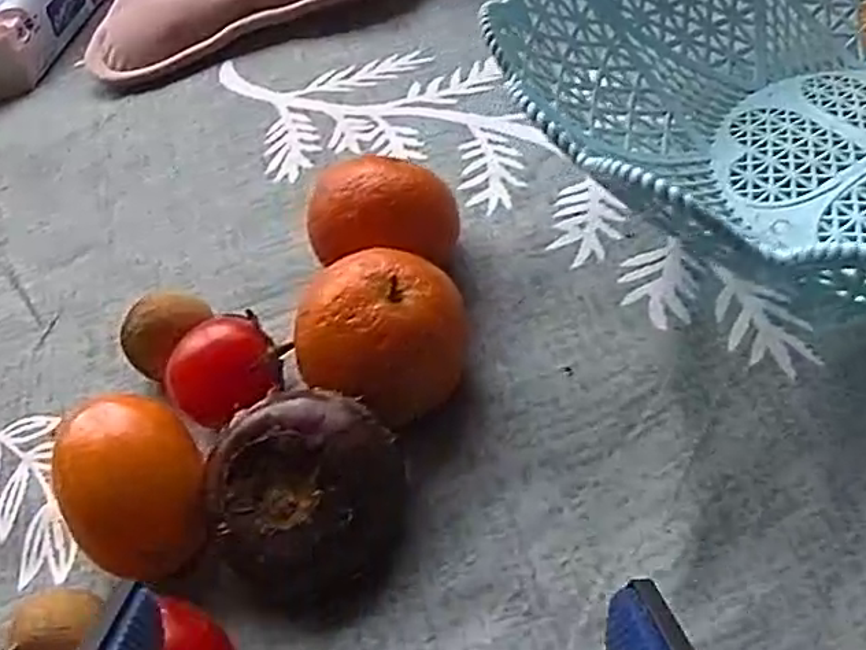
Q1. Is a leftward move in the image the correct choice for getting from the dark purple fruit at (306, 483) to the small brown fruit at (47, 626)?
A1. yes

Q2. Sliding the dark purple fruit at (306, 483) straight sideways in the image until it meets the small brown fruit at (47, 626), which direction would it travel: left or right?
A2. left

